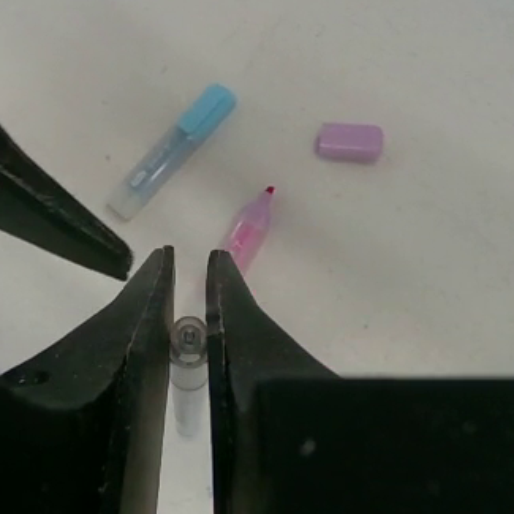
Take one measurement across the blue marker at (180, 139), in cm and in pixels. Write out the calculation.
Real size ≈ 11.8 cm
Endpoints: (115, 211), (228, 89)
Apparent size = √((228 - 115)² + (211 - 89)²) = 166 px
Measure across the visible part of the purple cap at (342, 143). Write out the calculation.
Real size ≈ 4.2 cm
Endpoints: (317, 143), (381, 143)
Apparent size = 381 - 317 = 64 px
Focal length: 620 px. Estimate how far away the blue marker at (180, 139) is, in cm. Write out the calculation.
Distance = focal length · real size / apparent size = 620 · 11.8 / 166 = 44.1 cm
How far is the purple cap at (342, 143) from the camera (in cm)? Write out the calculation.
Distance = focal length · real size / apparent size = 620 · 4.2 / 64 = 40.7 cm
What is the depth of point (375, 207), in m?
0.409
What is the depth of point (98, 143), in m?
0.466
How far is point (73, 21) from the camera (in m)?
0.511
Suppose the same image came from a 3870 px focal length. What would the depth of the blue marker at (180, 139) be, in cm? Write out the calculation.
Distance = focal length · real size / apparent size = 3870 · 11.8 / 166 = 275.1 cm
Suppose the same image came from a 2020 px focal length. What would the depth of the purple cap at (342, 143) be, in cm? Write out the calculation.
Distance = focal length · real size / apparent size = 2020 · 4.2 / 64 = 132.6 cm
